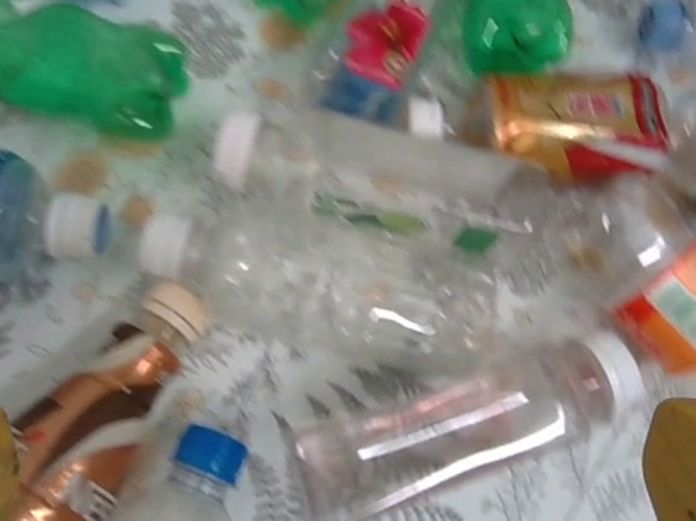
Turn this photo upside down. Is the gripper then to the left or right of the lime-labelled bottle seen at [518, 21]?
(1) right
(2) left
1
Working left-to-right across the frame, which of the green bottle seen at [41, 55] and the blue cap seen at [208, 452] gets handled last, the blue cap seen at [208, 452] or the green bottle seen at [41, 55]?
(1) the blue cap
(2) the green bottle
1
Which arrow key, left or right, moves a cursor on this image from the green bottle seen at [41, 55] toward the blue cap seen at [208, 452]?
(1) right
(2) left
1
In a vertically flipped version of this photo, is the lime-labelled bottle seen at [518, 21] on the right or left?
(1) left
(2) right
2
